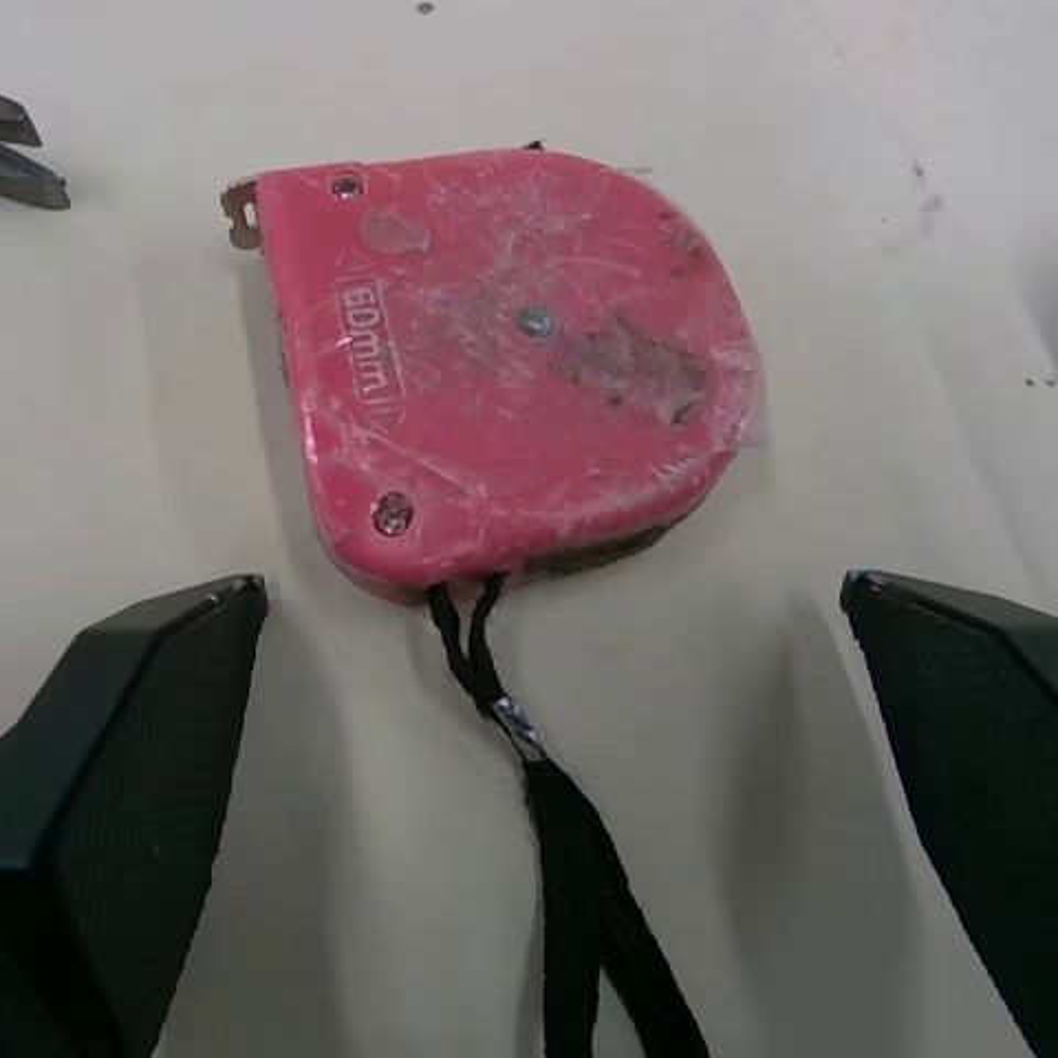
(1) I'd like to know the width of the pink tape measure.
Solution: 56mm.
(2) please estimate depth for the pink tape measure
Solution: 100mm.
